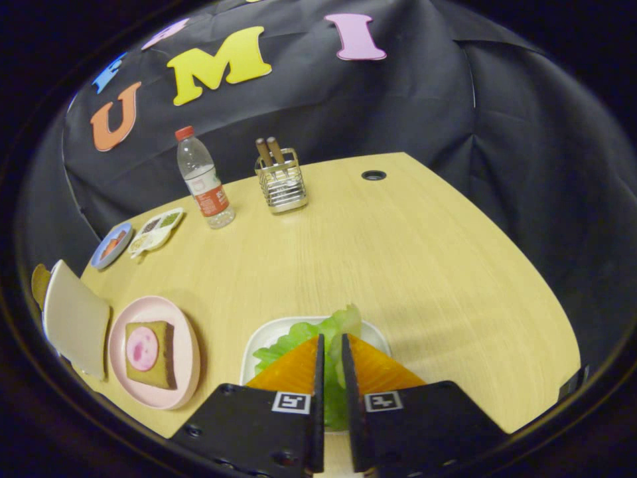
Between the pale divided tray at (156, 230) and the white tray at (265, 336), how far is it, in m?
0.464 m
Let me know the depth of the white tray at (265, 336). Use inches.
8.0 in
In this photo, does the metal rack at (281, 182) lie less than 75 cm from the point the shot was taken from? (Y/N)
Y
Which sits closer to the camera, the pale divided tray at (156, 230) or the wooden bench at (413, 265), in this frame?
the wooden bench
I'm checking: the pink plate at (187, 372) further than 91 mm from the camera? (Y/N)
Y
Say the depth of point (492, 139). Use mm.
468 mm
